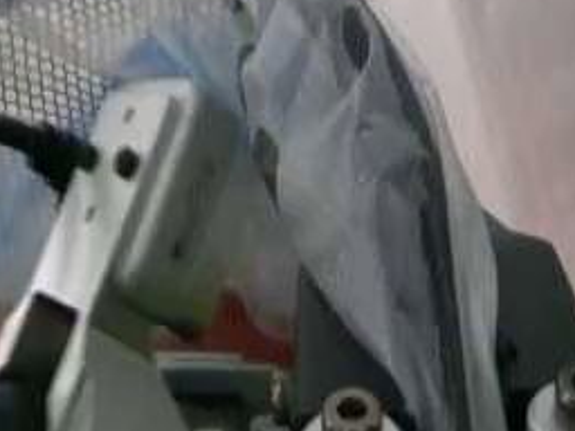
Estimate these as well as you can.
### Can you estimate how far point (x=326, y=277) is from point (x=490, y=66)?
1) 30.3 cm
2) 21.6 cm
1)

### Camera-to-point (x=432, y=135) range?
1) 11.3 cm
2) 49.7 cm
3) 30.3 cm
4) 18.5 cm
1)

### which one is more distant point (x=81, y=81) or point (x=490, y=66)
1) point (x=81, y=81)
2) point (x=490, y=66)
2)

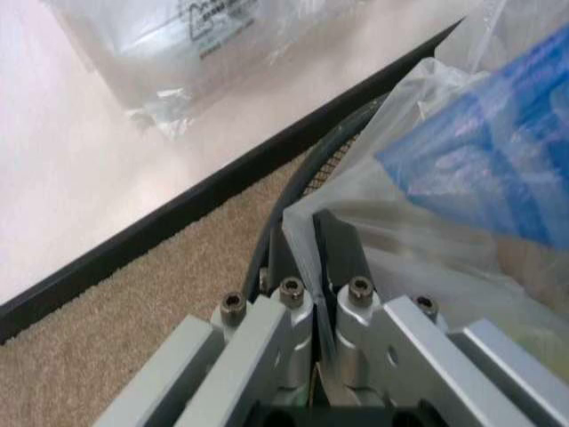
### Can you estimate how far point (x=274, y=178) is from point (x=188, y=132)?
1) 15.3 cm
2) 23.2 cm
3) 35.3 cm
1)

### Camera-to-point (x=188, y=132) range?
1) 35.2 cm
2) 103.4 cm
3) 60.3 cm
1)

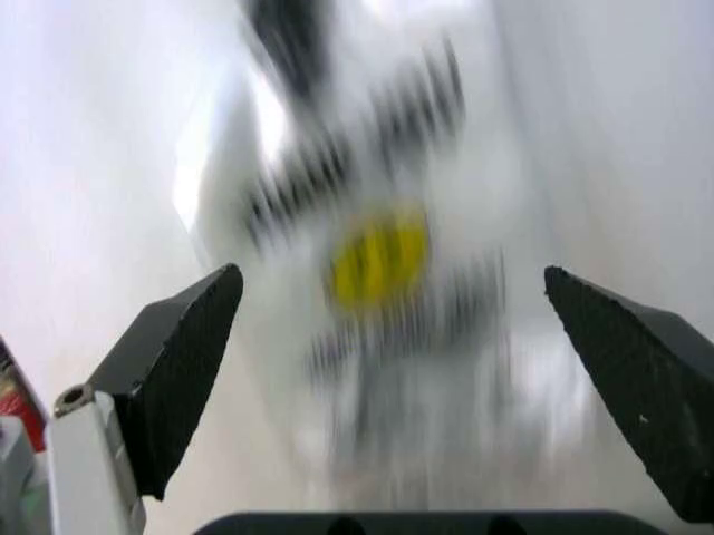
### Can you estimate how far point (x=351, y=144) is from point (x=200, y=513)?
1) 93.1 cm
2) 38.0 cm
3) 59.5 cm
3)

### Camera-to-point (x=513, y=291) range?
1) 33.1 cm
2) 20.2 cm
1)

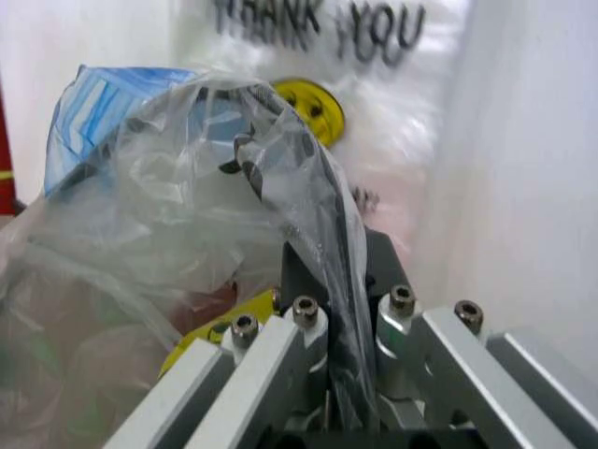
### Can you estimate how far point (x=87, y=48) is from point (x=321, y=51)?
1) 48.4 cm
2) 32.1 cm
1)

### Camera-to-point (x=361, y=31) range?
1) 80.8 cm
2) 51.2 cm
3) 32.4 cm
4) 20.6 cm
3)

